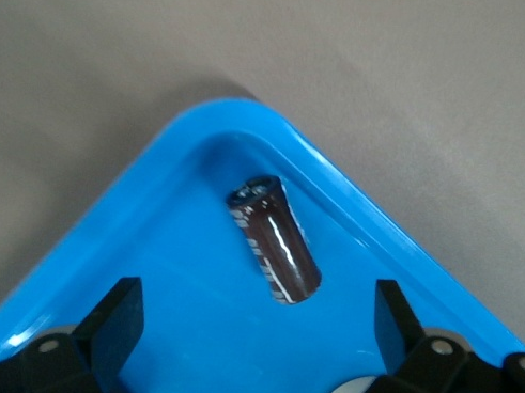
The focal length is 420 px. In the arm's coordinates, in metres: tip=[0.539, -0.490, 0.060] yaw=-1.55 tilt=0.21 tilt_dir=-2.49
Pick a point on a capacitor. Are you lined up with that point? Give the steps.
Capacitor: at (275, 239)
Where the gripper would land: (253, 252)
Gap right in the image ≈ 0.010 m
Gap up in the image ≈ 0.008 m
Image right, in the arm's axes = (cos(yaw), sin(yaw)) = (cos(-1.55), sin(-1.55)) = (0.021, -1.000)
Image up, in the arm's axes = (-sin(yaw), cos(yaw)) = (1.000, 0.021)
Move = gap right × image right + gap up × image up = 0.010 × (0.021, -1.000) + 0.008 × (1.000, 0.021) = (0.008, -0.010) m
Goal = tip + move = (0.539, -0.490) + (0.008, -0.010) = (0.547, -0.500) m
Length of the move = √(0.008² + (-0.010)²) = 0.013 m
Lined up (within 0.02 m)? 0.013 < 0.02, so yes
